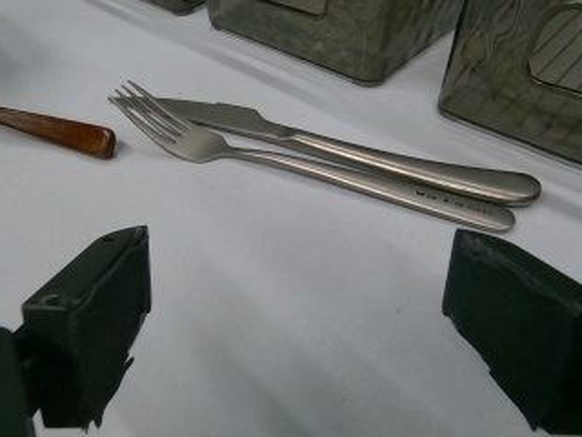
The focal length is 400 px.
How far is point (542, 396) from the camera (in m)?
0.067
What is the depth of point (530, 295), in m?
0.069
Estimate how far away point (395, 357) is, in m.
0.125
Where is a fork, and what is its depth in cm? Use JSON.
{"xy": [191, 142], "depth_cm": 20.5}
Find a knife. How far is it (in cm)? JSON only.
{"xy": [511, 188], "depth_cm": 16.0}
